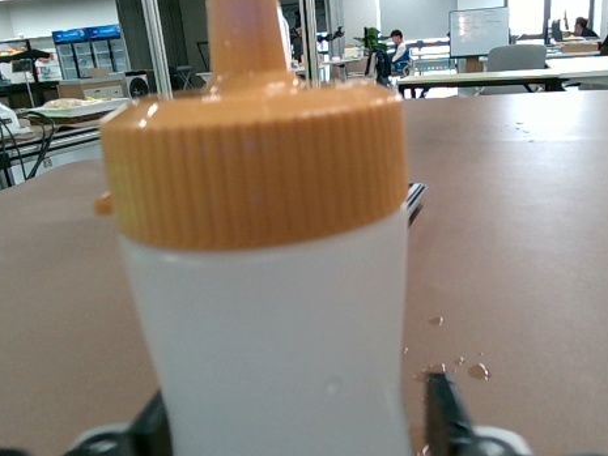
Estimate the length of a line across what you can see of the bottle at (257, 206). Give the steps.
Physical size ≈ 5.5 cm
Opposite edges: (112, 212), (403, 200)
Size in pixels = √((403 − 112)² + (212 − 200)²) = 291 px
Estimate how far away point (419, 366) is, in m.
0.274
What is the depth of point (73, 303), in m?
0.373
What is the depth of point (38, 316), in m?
0.358
